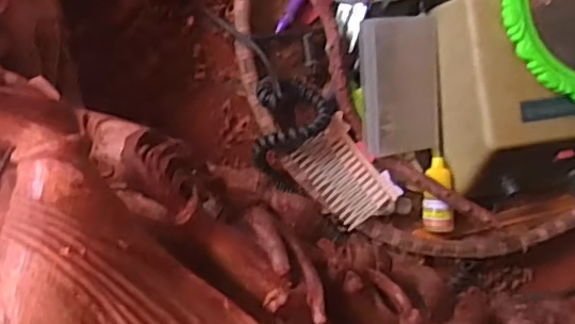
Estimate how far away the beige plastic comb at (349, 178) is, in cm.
46.0
